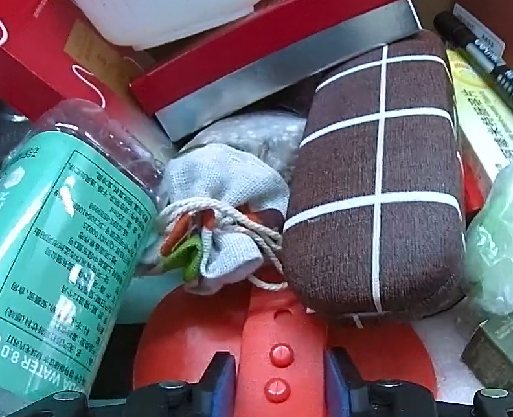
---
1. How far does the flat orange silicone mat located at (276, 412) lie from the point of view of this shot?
13.2 cm
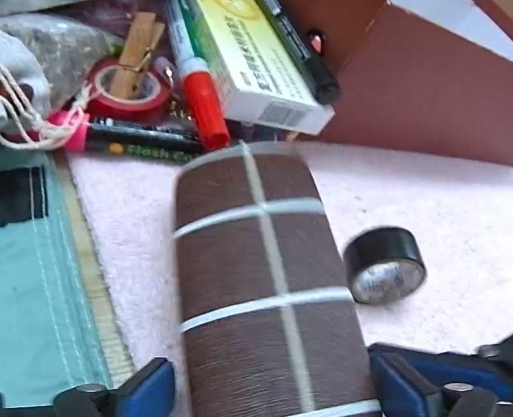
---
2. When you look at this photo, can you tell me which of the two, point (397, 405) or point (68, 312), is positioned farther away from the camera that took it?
point (68, 312)
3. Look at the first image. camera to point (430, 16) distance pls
32.8 cm
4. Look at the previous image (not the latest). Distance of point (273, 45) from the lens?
21.3 cm
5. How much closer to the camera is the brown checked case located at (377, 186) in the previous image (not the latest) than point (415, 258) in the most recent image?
6.3 cm
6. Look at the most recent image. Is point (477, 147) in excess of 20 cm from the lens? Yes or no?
yes
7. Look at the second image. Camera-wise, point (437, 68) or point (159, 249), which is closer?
point (159, 249)
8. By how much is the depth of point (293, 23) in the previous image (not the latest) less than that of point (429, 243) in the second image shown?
8.9 cm
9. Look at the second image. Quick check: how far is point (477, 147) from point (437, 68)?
13.9 cm
